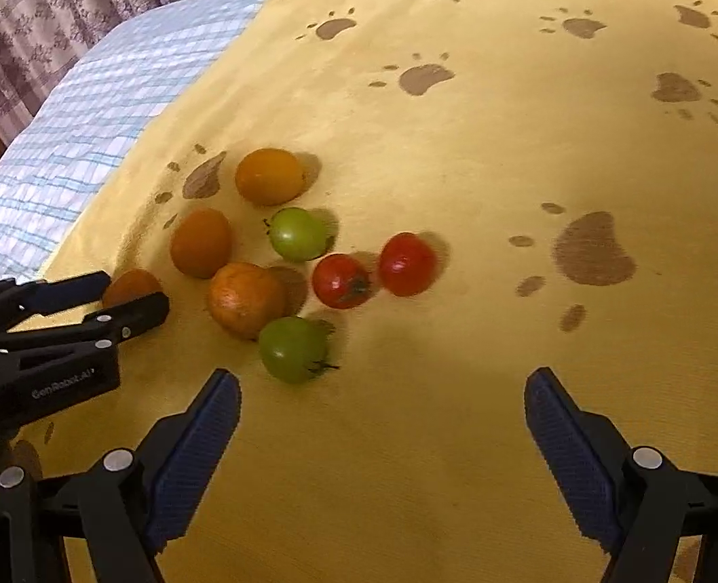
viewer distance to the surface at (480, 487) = 139 millimetres
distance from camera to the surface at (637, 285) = 157 millimetres
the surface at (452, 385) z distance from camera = 165 millimetres
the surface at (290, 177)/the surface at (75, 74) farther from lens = The surface at (75, 74)
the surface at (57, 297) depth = 199 millimetres
